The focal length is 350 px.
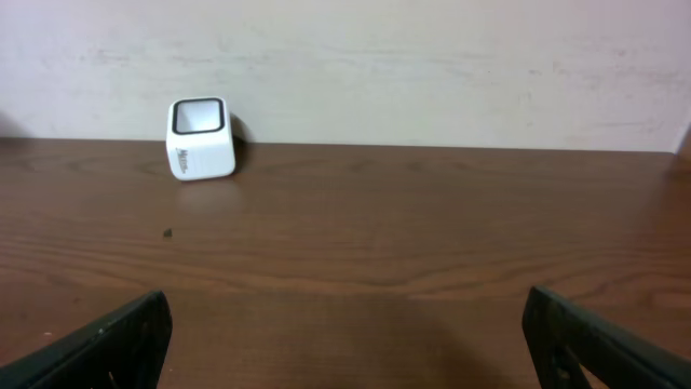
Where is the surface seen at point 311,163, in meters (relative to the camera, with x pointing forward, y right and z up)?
(0.544, -0.048, 0.046)

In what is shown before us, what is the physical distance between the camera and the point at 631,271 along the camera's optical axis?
1.106 feet

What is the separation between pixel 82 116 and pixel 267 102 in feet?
1.102

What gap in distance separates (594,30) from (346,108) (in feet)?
1.228

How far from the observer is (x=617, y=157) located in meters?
0.563

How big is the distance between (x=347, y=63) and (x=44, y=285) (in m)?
0.459

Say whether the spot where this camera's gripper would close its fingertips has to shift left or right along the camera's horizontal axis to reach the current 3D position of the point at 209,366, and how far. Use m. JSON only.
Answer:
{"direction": "left", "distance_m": 0.097}

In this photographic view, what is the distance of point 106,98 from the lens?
0.592 m

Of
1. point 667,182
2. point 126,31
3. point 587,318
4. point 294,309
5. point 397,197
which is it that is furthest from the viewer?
point 126,31

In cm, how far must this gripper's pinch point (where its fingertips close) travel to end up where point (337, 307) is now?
21.7

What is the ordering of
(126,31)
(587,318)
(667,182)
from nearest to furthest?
(587,318) → (667,182) → (126,31)

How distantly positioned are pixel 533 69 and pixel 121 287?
23.68 inches

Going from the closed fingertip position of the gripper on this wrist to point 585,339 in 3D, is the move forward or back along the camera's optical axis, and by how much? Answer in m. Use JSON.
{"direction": "back", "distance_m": 0.023}

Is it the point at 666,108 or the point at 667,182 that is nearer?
the point at 667,182

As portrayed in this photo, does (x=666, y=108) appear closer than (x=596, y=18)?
No

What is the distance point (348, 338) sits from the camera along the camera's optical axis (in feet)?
0.902

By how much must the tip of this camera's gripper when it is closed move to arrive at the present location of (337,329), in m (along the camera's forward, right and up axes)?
(0.188, -0.004, -0.075)

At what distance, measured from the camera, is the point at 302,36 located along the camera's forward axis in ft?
1.717

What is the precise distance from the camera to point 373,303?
0.306 m

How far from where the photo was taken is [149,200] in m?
0.455

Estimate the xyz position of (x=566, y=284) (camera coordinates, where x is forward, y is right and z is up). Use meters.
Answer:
(0.323, 0.208, -0.085)

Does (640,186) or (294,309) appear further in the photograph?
(640,186)

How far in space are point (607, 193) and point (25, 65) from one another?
90.7 cm

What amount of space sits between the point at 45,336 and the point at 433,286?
1.069 feet

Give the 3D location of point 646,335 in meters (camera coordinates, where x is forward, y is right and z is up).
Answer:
(0.276, 0.241, -0.113)

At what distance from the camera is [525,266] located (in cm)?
34.4

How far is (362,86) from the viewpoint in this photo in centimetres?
55.6
